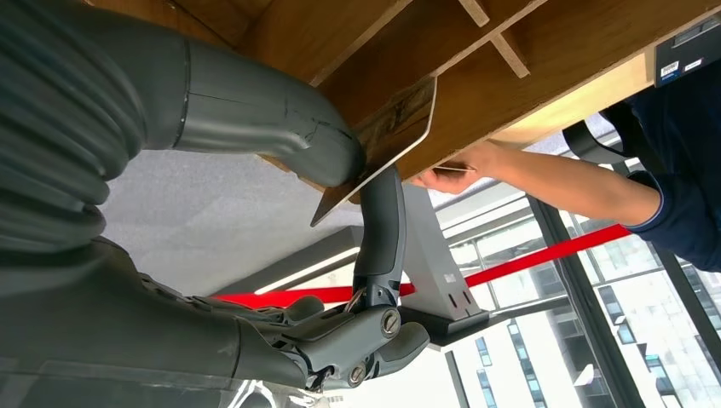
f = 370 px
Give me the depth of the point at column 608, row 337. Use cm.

298.4 centimeters

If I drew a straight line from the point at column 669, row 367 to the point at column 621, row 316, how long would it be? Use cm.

45.6 centimeters

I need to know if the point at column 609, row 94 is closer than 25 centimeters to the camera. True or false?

false

